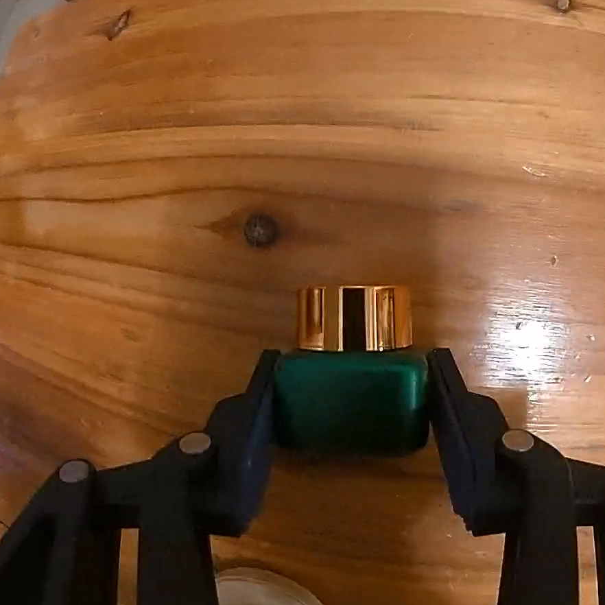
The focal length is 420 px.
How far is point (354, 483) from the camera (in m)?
0.123
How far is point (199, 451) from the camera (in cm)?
7.2
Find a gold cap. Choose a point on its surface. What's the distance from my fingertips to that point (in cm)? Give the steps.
Where the fingertips would meet: pixel (361, 368), depth ≈ 12.9 cm
Gold cap: pixel (349, 317), depth ≈ 10.1 cm
Ahead = object depth - fingertip depth = 10.1 - 12.9 = -2.8 cm
Right of the fingertips ≈ -0.3 cm
Down from the fingertips ≈ -2.1 cm
Distance = sqrt(ahead^2 + right^2 + down^2) = sqrt((-2.8)^2 + (-0.3)^2 + (-2.1)^2) = 3.5 cm
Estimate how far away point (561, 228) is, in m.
0.123
